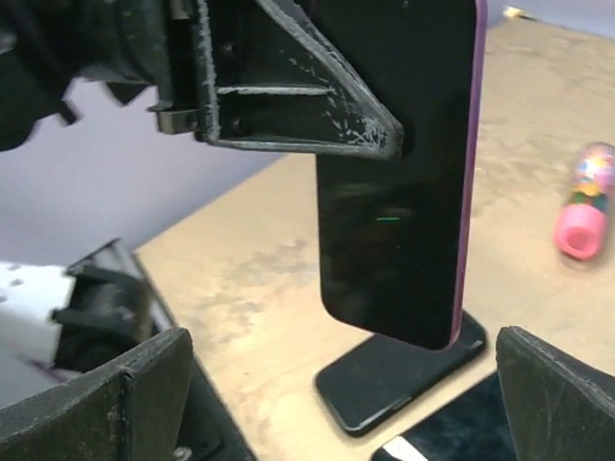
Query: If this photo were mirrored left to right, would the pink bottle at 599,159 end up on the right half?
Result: no
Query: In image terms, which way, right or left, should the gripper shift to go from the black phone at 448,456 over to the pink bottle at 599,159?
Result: right
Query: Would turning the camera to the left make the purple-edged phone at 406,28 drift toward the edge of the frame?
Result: yes
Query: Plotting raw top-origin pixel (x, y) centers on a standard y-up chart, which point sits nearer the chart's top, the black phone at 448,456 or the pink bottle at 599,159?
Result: the black phone
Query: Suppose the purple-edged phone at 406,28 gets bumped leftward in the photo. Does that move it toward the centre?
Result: yes
